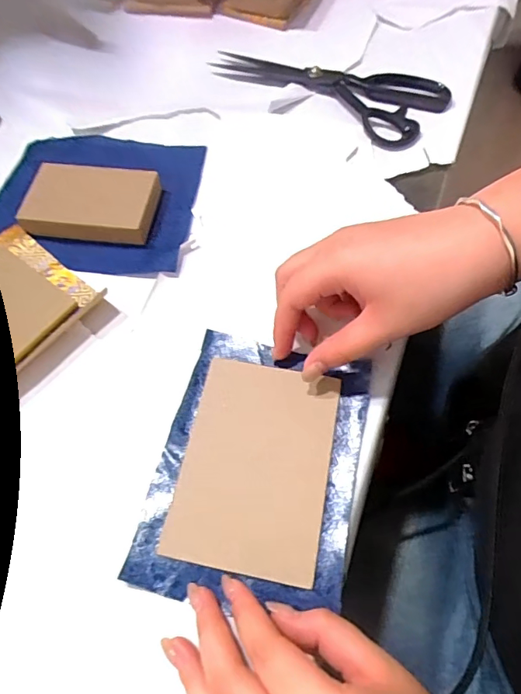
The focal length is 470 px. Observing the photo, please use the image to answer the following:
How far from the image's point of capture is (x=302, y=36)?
0.551 meters

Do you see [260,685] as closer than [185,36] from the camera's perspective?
Yes

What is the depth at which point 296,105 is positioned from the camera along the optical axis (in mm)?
477

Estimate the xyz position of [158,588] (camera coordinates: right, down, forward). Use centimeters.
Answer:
(-6.0, 14.2, 27.8)

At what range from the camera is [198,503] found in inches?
11.75

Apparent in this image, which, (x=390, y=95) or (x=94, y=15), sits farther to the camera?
(x=94, y=15)

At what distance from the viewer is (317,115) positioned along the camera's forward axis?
0.471 m

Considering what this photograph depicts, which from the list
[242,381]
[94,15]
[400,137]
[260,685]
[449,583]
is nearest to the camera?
[260,685]

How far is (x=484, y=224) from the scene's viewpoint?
27.0 cm

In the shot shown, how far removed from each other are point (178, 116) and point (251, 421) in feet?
1.074

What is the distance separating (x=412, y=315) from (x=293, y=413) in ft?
0.336

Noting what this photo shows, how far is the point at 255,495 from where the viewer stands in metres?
0.301

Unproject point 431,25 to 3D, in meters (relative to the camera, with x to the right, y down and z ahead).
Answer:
(0.197, -0.372, 0.548)

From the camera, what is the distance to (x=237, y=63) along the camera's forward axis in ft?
1.620

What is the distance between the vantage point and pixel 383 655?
0.242m

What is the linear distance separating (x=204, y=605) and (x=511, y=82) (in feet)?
6.194

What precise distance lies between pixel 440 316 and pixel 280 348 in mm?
108

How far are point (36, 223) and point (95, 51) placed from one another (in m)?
0.272

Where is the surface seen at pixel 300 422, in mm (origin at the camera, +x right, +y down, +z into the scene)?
(27, 51, 322)

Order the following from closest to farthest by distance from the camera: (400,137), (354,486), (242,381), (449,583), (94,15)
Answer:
1. (354,486)
2. (242,381)
3. (449,583)
4. (400,137)
5. (94,15)

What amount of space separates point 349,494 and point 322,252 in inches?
6.08

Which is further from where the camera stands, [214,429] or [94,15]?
[94,15]

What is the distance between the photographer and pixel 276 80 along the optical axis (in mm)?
490
